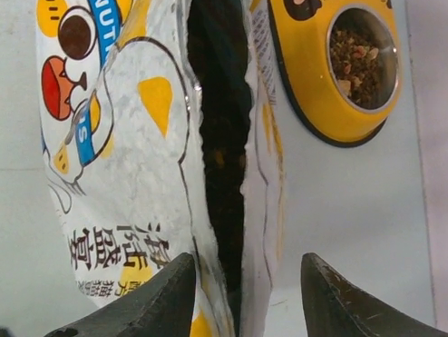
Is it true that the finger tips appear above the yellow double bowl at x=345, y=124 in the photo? No.
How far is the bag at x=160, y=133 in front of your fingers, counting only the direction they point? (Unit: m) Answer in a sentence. The remaining forward travel before the fingers are even with the bag at x=160, y=133 is 0.030 m.
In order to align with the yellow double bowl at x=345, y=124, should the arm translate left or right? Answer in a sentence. To bring the tool in line with the yellow double bowl at x=345, y=124, nudge it right.
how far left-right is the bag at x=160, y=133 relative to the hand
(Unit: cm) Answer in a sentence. The horizontal offset in the image from the tool tip to the bag at x=160, y=133 is 3.0 cm left.
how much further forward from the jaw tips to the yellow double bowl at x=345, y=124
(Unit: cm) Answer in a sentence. Moving straight along its axis, the tool tip reaches the level of the yellow double bowl at x=345, y=124 after 33.0 cm.
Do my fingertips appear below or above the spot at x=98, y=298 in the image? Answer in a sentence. In the image, the fingertips are above the spot at x=98, y=298.
